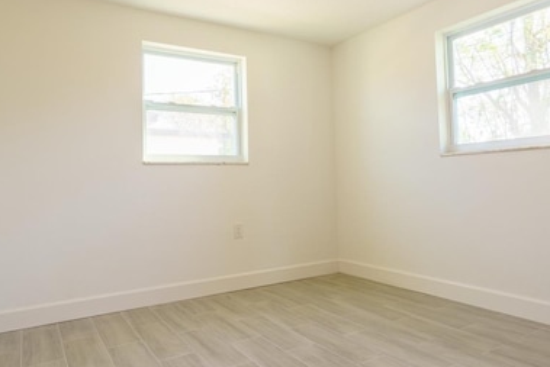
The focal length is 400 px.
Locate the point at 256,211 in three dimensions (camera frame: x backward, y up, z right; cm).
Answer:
(-355, -23, -17)

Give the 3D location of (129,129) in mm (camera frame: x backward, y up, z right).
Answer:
(-2968, 406, -1083)

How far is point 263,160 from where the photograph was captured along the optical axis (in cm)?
360

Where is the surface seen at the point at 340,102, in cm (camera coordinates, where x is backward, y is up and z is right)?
(-398, 82, 65)

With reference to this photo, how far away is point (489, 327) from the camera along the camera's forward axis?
7.93 ft

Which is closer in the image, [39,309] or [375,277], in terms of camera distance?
[39,309]

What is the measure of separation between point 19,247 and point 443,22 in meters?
3.34

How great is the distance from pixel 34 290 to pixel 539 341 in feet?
9.81

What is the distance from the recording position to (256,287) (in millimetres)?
3470

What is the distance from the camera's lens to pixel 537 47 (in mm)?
2538

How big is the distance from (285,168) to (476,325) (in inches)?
77.3

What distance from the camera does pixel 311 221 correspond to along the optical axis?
388 centimetres

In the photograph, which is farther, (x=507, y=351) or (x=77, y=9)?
(x=77, y=9)

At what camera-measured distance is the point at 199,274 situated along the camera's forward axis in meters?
3.24

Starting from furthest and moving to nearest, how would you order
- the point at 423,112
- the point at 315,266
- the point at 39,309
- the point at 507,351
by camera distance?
1. the point at 315,266
2. the point at 423,112
3. the point at 39,309
4. the point at 507,351

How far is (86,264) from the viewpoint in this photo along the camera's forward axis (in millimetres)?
2791

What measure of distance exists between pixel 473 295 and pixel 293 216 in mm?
1594

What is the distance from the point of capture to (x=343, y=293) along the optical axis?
3.23 m

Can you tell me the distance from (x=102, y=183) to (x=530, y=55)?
3.02 meters

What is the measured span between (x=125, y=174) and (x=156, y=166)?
237 millimetres

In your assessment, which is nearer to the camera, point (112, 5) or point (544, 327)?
point (544, 327)

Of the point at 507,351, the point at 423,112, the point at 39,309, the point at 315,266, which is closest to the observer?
the point at 507,351

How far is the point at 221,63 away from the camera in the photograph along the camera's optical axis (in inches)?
138
